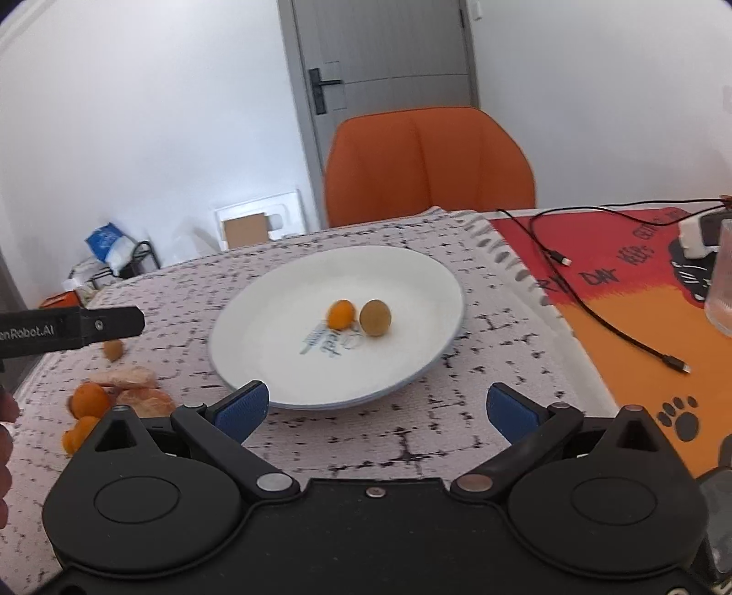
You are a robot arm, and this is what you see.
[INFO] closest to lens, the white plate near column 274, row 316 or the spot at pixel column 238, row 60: the white plate near column 274, row 316
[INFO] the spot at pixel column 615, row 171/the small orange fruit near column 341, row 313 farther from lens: the spot at pixel column 615, row 171
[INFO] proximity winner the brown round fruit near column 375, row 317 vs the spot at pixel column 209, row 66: the brown round fruit near column 375, row 317
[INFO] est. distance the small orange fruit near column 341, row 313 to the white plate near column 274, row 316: 3 inches
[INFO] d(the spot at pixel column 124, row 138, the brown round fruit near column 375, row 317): 77 inches
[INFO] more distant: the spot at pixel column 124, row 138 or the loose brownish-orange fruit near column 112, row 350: the spot at pixel column 124, row 138
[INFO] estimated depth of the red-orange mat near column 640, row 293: 11 inches
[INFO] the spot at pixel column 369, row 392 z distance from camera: 7 inches
